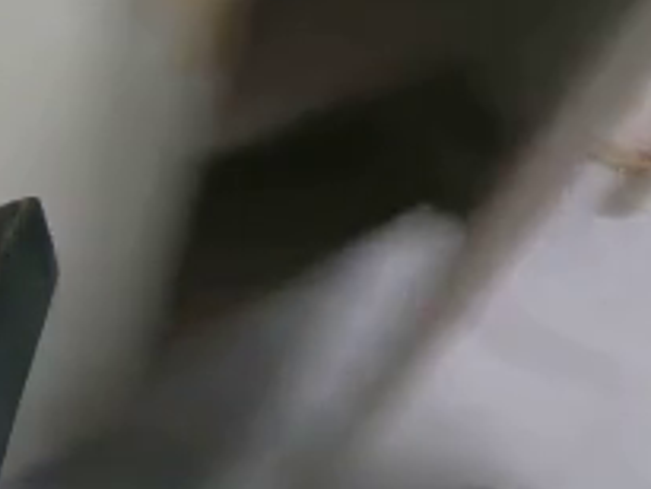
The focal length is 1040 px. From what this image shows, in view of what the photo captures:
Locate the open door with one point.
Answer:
(557,39)

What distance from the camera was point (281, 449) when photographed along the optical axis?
0.889m

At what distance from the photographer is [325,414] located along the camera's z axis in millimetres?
915

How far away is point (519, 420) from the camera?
976 millimetres

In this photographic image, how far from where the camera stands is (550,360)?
3.328ft

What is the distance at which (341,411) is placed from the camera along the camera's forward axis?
92.9 centimetres

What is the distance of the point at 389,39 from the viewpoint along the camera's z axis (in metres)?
0.623

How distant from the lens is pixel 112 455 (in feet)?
2.754

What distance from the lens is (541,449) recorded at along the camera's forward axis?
3.182 feet
